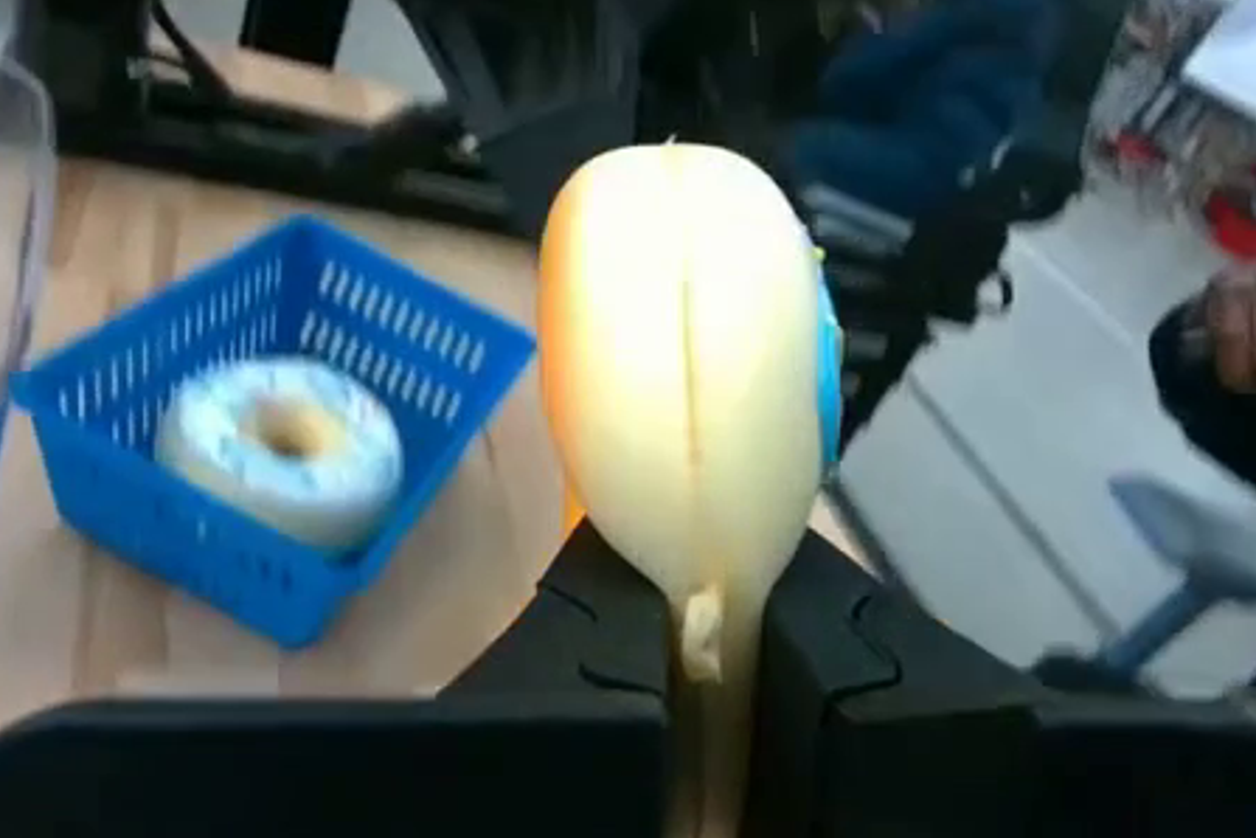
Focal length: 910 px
Which way, right or left, should the donut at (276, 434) be pushed, as seen from the camera, to bring it to the middle of the picture?
Answer:
right
If you faced the camera, which of your ears, right or left, would be nearer to the blue basket at (307, 293)?
Answer:
right
